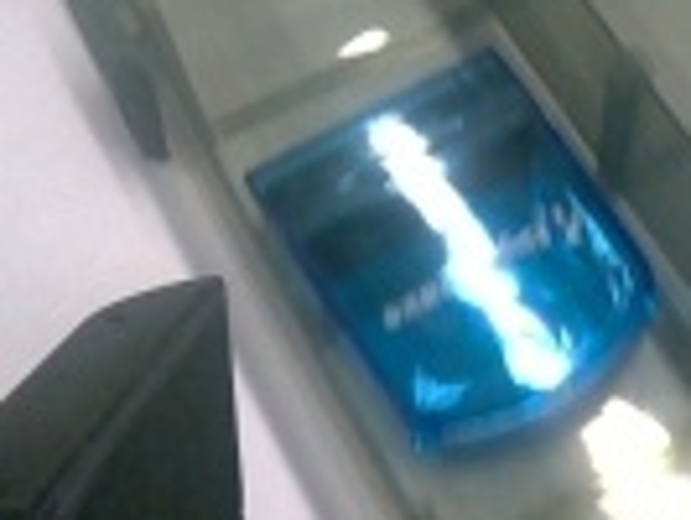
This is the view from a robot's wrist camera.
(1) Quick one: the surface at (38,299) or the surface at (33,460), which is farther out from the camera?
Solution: the surface at (38,299)
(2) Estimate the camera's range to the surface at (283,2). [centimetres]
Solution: 23.7 centimeters
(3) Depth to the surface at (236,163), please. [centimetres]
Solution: 22.2 centimeters
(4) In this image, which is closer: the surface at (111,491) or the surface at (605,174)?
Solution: the surface at (111,491)
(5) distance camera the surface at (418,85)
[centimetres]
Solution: 21.4 centimeters
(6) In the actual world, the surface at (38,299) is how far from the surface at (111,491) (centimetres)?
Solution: 14.7 centimeters
